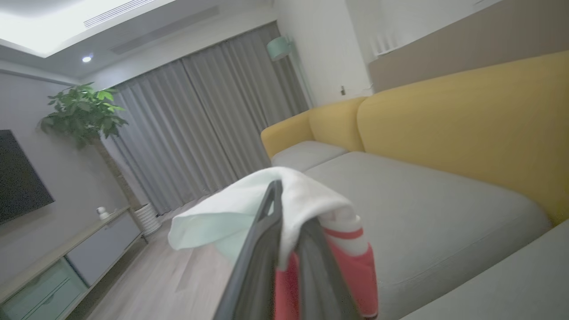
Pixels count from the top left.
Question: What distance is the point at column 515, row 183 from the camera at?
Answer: around 25.3 in

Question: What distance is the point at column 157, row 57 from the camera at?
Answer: around 121.4 in

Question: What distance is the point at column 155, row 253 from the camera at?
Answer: around 85.0 in

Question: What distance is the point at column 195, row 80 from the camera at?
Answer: around 128.6 in

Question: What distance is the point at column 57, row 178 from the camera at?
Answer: around 81.4 in

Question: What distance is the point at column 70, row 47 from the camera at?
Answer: around 89.3 in

